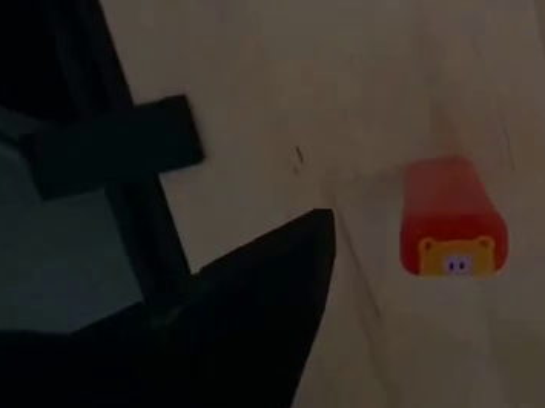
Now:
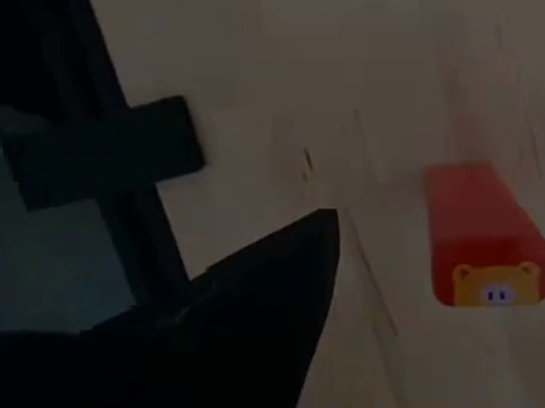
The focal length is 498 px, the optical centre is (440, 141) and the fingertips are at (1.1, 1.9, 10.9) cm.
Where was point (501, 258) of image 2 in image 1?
[461, 233]
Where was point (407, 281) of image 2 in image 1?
[391, 270]
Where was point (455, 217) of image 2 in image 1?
[424, 198]
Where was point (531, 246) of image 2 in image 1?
[488, 222]
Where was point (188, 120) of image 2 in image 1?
[189, 117]
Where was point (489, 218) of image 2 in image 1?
[454, 200]
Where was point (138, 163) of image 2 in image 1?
[142, 156]
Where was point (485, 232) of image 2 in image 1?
[449, 211]
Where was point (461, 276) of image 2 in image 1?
[426, 248]
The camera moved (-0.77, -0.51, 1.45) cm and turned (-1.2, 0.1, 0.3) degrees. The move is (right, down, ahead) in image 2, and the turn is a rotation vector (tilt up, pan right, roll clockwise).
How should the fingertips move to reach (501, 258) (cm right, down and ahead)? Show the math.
Match in image 1: (461, 233)
Lens distortion: small
Without the rotation = (461, 233) rotated by (1.2, -0.1, -0.3) degrees = (461, 222)
Parallax in x = 461 - 501 = -40 px
Pixels from centre = 461 - 440 = 21 px
Depth = (focal length * move right - pixels from centre * move ahead) / parallax = (498 * (-0.77) - 21 * 1.45) / (-40) = (-383.46 - 30.45) / (-40) = -413.91 / (-40) = 10.3 cm
Right of the camera = (x - centre x) * depth / focal length = (501 - 440) * 10.3 / 498 = 1.3 cm
Down from the camera = (y - centre y) * depth / focal length = (258 - 141) * 10.3 / 498 = 2.4 cm
Offset = (right, down, depth) - fingertips = (1.3, 2.4, 10.3) - (1.1, 1.9, 10.9) = (0.2, 0.5, -0.6) cm
If I closed now, would that point be between the fingertips? yes
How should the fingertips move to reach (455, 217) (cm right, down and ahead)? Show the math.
Match in image 1: (424, 198)
Lens distortion: small
Without the rotation = (424, 198) rotated by (1.2, -0.1, -0.3) degrees = (423, 188)
Parallax in x = 423 - 455 = -32 px
Pixels from centre = 423 - 440 = -17 px
Depth = (focal length * move right - pixels from centre * move ahead) / parallax = (498 * (-0.77) - (-17) * 1.45) / (-32) = (-383.46 - (-24.65)) / (-32) = -358.81 / (-32) = 11.2 cm
Right of the camera = (x - centre x) * depth / focal length = (455 - 440) * 11.2 / 498 = 0.3 cm
Down from the camera = (y - centre y) * depth / focal length = (217 - 141) * 11.2 / 498 = 1.7 cm
Offset = (right, down, depth) - fingertips = (0.3, 1.7, 11.2) - (1.1, 1.9, 10.9) = (-0.8, -0.2, 0.3) cm
If I closed now, would that point be between the fingertips? yes
